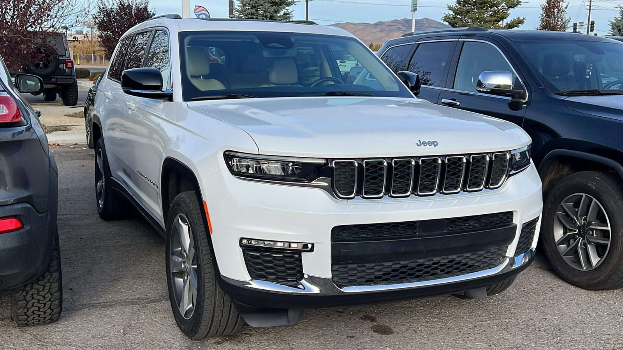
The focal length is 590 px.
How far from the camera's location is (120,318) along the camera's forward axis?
11.2 ft

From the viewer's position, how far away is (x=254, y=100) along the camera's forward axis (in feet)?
11.7

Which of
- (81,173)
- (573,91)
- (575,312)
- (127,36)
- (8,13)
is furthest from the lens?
(8,13)

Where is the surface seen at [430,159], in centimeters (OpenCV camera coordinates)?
(55, -7, 275)

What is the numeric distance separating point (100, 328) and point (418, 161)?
6.53ft

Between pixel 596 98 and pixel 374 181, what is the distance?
2.47 metres

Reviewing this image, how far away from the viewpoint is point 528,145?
316cm

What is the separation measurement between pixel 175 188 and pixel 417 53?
11.7ft

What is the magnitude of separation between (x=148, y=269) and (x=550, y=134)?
303 cm

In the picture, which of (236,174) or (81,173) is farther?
(81,173)

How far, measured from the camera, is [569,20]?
50.2 m

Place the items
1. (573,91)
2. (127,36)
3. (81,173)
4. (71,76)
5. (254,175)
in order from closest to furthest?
1. (254,175)
2. (573,91)
3. (127,36)
4. (81,173)
5. (71,76)

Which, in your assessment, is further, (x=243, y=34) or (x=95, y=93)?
(x=95, y=93)

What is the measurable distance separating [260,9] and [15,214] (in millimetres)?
32079

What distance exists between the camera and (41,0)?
1341 cm

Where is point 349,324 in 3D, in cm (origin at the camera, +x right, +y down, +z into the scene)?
(21, 85, 336)

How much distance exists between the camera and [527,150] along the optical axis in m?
3.18

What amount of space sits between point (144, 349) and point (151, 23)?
2675 mm

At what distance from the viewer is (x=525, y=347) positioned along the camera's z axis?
3109mm

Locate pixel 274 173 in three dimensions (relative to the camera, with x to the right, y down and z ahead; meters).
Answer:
(-0.16, -0.01, 2.61)

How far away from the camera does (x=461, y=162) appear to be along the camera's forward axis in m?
2.82

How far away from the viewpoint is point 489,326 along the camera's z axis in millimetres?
3371

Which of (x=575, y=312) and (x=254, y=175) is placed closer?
(x=254, y=175)
